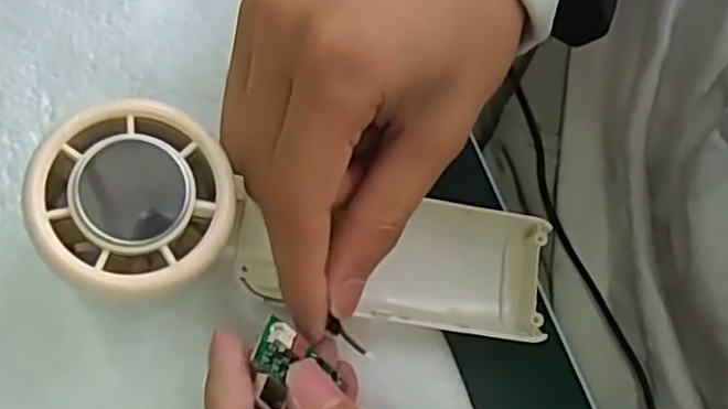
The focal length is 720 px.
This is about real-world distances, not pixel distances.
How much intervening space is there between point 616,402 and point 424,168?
24.2 cm

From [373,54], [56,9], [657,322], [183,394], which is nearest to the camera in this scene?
[373,54]

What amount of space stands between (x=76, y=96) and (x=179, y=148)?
0.266 ft

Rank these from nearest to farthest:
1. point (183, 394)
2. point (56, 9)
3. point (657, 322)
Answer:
1. point (183, 394)
2. point (56, 9)
3. point (657, 322)

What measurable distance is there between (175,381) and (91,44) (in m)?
0.128

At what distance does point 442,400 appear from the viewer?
0.805 ft

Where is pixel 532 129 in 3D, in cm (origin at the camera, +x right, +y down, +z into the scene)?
(9.1, -4.0, 38.8)

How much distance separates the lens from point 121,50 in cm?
26.8

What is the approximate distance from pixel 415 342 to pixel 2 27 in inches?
7.54

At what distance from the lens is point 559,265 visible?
387mm

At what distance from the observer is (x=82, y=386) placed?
0.786ft

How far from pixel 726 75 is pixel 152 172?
0.268 metres

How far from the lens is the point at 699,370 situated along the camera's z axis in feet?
1.195

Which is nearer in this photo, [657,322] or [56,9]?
[56,9]

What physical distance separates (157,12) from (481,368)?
178 millimetres

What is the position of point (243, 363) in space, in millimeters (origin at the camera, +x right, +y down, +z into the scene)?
(-33, 44, 200)

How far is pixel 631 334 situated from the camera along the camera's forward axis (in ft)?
1.220

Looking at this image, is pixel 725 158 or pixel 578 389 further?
pixel 725 158

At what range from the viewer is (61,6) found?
272mm

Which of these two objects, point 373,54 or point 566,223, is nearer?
point 373,54

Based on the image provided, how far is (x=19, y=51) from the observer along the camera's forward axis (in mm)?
267

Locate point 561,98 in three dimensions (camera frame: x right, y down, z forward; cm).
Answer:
(10.6, -5.6, 38.4)

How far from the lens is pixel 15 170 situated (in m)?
0.258
